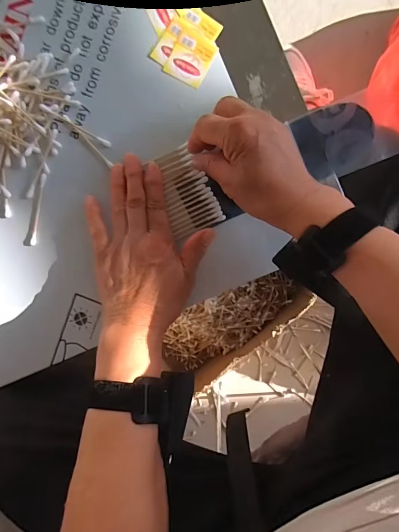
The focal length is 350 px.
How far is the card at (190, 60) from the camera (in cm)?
34.2
